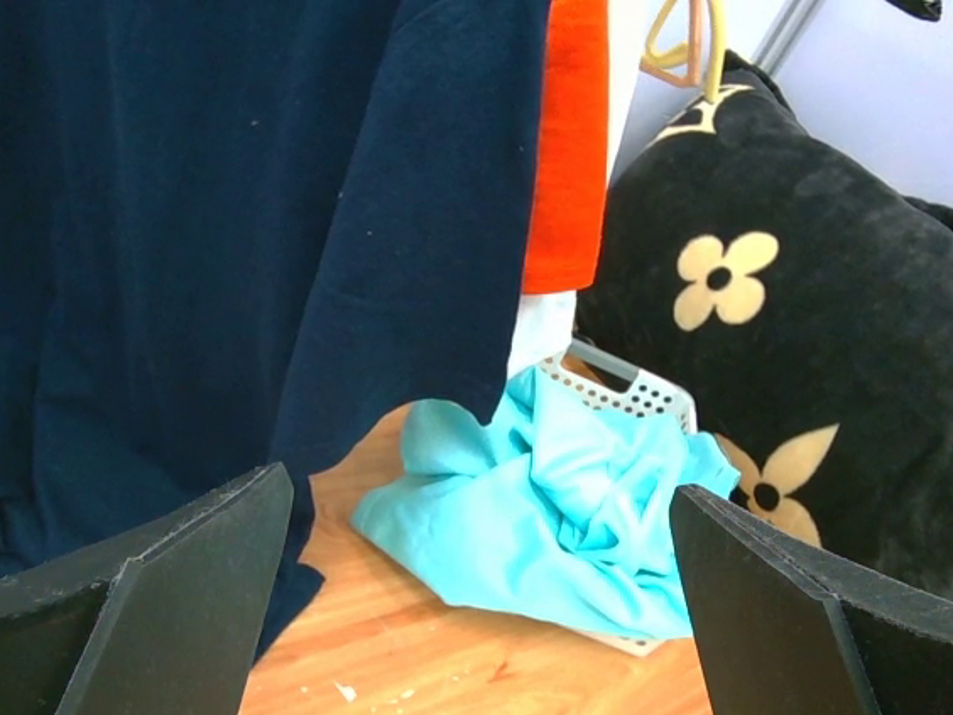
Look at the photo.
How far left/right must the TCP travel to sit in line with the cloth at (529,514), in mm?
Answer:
right: 31 mm
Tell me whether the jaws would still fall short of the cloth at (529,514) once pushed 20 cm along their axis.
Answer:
no
